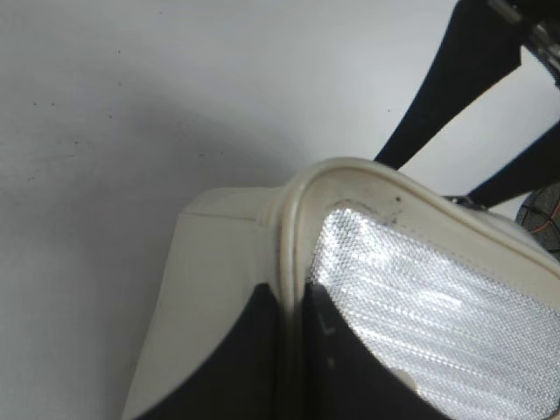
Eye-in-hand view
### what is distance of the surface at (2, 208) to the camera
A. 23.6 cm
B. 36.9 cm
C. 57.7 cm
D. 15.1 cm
A

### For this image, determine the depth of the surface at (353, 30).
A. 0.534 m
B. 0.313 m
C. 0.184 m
B

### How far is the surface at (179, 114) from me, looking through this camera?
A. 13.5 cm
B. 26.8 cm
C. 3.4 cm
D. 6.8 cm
B

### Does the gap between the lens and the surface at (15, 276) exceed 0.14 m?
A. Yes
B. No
A

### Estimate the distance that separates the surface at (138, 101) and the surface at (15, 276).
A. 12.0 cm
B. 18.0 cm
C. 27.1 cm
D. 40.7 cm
A

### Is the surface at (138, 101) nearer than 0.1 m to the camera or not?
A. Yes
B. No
B

